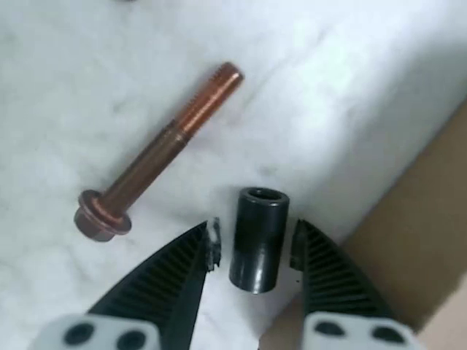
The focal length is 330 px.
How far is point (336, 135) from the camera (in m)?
0.120
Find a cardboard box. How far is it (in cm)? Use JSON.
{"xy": [408, 241], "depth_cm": 10.0}
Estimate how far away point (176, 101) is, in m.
0.114
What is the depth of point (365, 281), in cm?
9.3
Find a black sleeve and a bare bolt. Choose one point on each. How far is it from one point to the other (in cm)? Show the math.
Black sleeve: at (259, 241), depth ≈ 11.6 cm
Bare bolt: at (157, 153), depth ≈ 10.8 cm
Difference across the image ≈ 4.6 cm
Depth difference = 11.6 - 10.8 = 0.8 cm
Total distance = sqrt(difference across the image^2 + depth difference^2) = sqrt(4.6^2 + 0.8^2) = 4.7 cm
